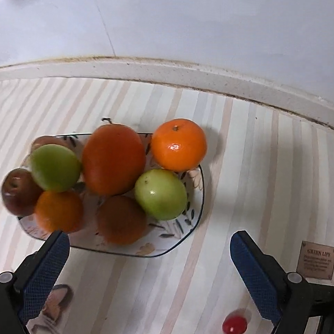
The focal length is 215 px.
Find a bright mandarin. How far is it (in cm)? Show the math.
Position in the image: (179, 144)
Endpoints: (151, 152), (205, 138)
Size in pixels = √((205 − 151)² + (152 − 138)²) = 56 px
Physical size ≈ 6.1 cm
Depth = focal length × physical size / size in pixels = 215 × 6.1 / 56 = 23.4 cm
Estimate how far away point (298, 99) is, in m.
0.27
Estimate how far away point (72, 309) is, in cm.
23.8
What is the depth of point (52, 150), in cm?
21.4
